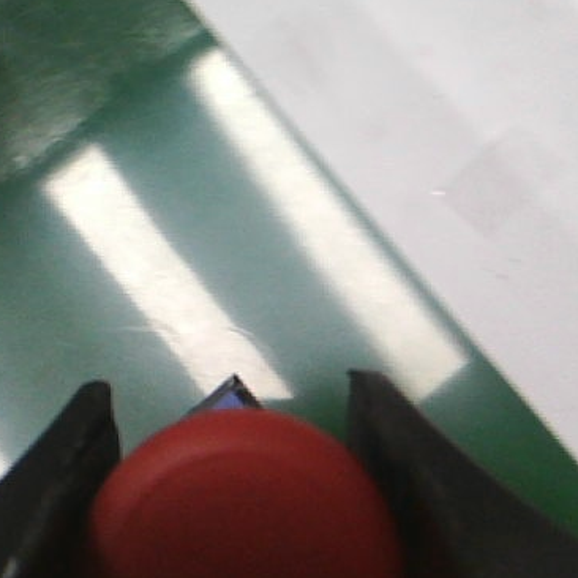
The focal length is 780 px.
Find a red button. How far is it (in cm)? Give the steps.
Location: (242, 517)
Endpoints: (90, 517), (390, 517)
Size in the image = 390 - 90 = 300 px
Real size: about 3.4 cm
Distance = focal length * real size / size in the image = 780 * 3.4 / 300 = 8.8 cm
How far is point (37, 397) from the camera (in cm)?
24.4
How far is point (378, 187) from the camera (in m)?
0.318
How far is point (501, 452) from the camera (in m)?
0.229
